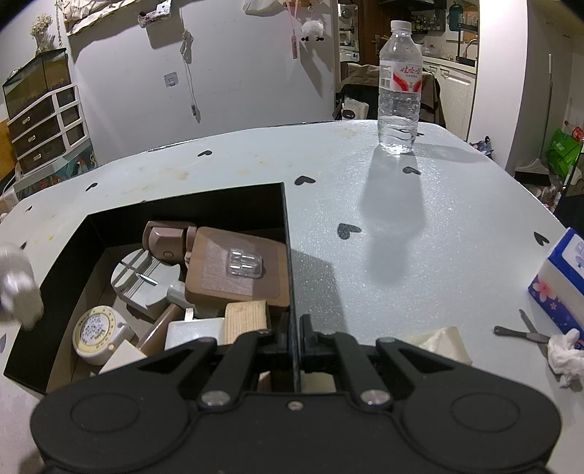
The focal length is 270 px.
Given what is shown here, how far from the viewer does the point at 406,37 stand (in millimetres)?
284

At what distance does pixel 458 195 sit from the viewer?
306mm

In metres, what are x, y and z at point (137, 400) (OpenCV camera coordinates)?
(-0.036, 0.033, 0.047)

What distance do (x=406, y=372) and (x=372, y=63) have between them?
3391 millimetres

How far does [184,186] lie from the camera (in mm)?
361

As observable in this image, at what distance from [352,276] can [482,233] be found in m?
0.166

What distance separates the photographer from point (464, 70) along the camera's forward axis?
1.272 m

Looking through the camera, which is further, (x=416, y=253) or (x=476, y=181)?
(x=476, y=181)

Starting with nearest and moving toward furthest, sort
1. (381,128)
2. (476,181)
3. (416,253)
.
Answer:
(416,253), (476,181), (381,128)

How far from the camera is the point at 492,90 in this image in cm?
110.0

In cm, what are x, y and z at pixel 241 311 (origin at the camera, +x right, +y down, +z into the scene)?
(-3.3, 3.4, 15.4)

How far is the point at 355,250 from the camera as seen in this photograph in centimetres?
24.4

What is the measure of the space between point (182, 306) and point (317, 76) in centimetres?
106.4

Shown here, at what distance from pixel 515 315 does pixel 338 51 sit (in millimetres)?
1100

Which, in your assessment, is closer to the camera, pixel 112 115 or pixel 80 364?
pixel 80 364

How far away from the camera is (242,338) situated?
0.088 metres

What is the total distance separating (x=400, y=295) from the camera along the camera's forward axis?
202 mm

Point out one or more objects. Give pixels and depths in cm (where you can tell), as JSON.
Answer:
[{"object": "light wooden block", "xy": [245, 317], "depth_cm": 15.0}, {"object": "yellow ring", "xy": [95, 334]}, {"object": "grey round slotted stand", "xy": [142, 276], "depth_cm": 19.9}, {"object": "brown wooden square board", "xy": [233, 265], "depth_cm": 18.6}, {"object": "crumpled white tissue", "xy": [565, 356]}]
